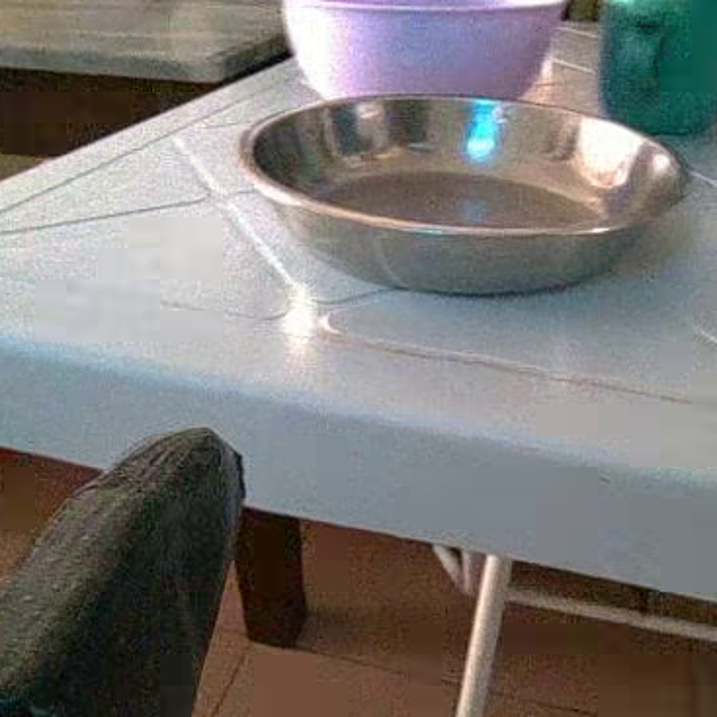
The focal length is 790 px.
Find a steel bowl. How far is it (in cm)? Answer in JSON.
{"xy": [473, 196], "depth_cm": 31.8}
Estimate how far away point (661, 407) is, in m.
0.20
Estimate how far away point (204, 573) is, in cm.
8.8
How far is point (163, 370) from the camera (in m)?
0.20
